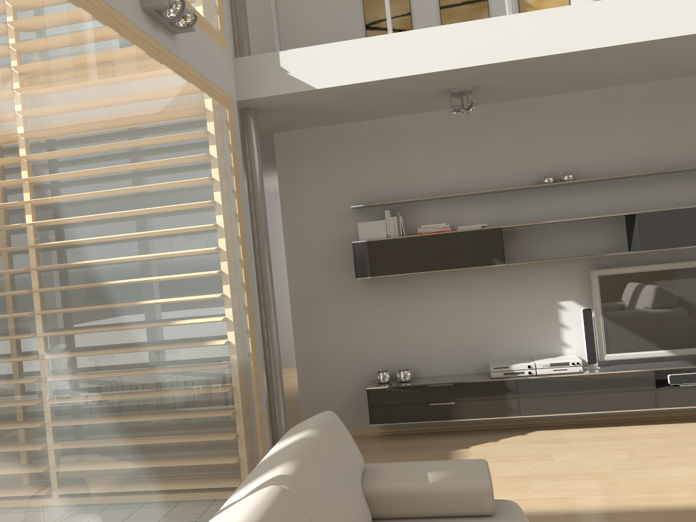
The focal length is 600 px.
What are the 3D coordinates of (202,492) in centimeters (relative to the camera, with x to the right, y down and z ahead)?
(-74, 118, 307)

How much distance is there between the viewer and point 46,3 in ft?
7.17

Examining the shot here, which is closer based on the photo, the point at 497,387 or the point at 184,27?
the point at 184,27

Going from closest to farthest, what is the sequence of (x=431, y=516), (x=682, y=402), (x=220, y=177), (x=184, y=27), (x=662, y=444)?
(x=431, y=516) < (x=184, y=27) < (x=220, y=177) < (x=662, y=444) < (x=682, y=402)

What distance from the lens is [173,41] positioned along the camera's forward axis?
326 centimetres

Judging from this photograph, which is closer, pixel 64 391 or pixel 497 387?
pixel 64 391

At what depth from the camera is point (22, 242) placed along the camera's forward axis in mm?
1936

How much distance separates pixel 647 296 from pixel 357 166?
8.45 feet

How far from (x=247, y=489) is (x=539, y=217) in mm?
3792

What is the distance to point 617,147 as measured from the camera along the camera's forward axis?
4886 mm

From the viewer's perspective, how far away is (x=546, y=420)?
498 centimetres

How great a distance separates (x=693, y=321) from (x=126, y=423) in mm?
4275

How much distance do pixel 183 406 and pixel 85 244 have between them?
1.05m

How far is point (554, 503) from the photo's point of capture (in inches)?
136

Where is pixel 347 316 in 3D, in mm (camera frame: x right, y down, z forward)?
(-3, 482, 5244)

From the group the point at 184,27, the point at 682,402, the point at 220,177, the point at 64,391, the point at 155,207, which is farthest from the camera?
the point at 682,402

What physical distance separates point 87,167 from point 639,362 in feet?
14.3

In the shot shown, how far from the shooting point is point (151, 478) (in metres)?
2.59

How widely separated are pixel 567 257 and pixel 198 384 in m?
3.02

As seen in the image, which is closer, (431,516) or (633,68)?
(431,516)

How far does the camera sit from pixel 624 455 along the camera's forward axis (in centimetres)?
409

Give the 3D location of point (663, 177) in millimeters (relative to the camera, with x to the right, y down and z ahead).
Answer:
(2531, -673, 4832)

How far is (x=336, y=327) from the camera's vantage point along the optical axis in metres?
5.26
